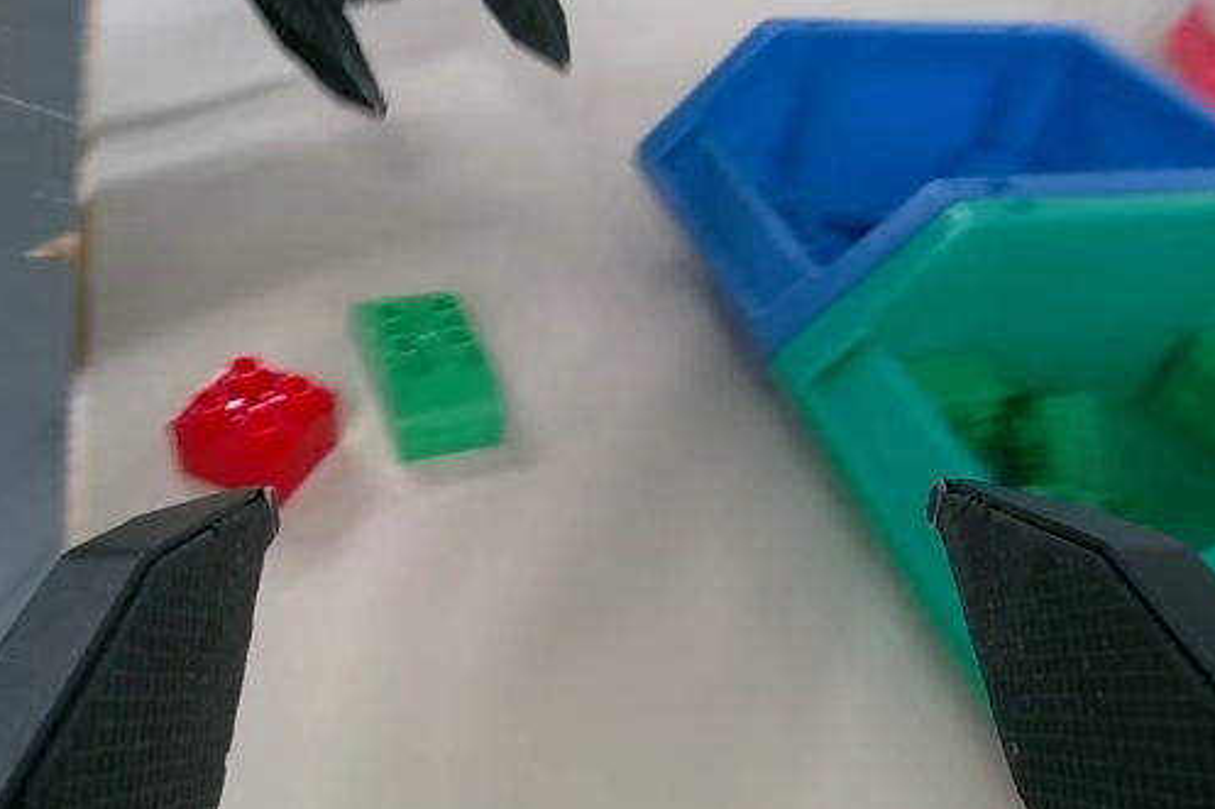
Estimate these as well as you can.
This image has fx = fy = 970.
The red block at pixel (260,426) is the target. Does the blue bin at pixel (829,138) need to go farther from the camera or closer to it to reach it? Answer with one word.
closer
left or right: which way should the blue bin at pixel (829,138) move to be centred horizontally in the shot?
left
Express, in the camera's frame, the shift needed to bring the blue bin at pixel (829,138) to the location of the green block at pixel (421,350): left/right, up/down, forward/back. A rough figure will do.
left: 139mm; down: 87mm; back: 78mm
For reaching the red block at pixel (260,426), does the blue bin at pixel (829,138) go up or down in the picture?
down
